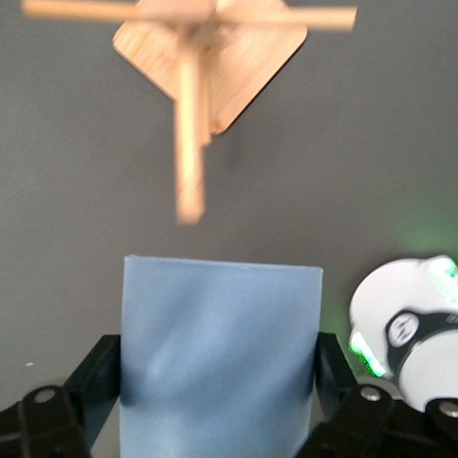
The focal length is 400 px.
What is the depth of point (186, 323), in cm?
11.7
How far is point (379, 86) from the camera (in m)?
0.474
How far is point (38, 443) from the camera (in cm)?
8.6
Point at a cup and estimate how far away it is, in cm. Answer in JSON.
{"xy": [220, 361], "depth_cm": 11.6}
